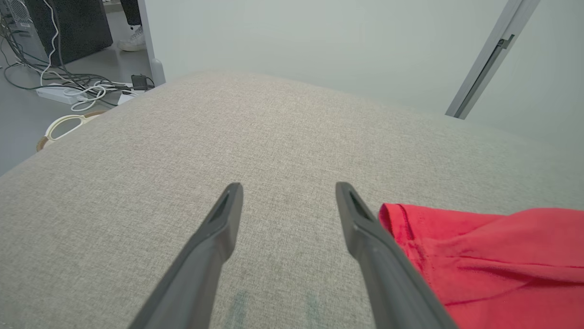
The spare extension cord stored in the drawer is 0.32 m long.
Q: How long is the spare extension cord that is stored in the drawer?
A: The spare extension cord is 0.32 m long.
Q: how far is the spot near (x=491, y=257) from pixel (x=414, y=208) in real life
A: The distance is about 0.065 meters.
Q: Distance of the spot near (x=491, y=257) from the lens?
A: The depth is 0.174 meters.
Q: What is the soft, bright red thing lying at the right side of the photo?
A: A piece of cloth
Q: From where this photo was taken, how far away is pixel (x=414, y=208)?
A: It's about 0.194 meters away.
Q: How far is pixel (x=329, y=236) from pixel (x=52, y=318)?
A: About 0.184 meters.
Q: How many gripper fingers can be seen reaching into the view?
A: Two
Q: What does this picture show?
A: A two-fingered gripper is held over a grey speckled surface with a red cloth at the right and a tangle of cables in the background at the upper left.
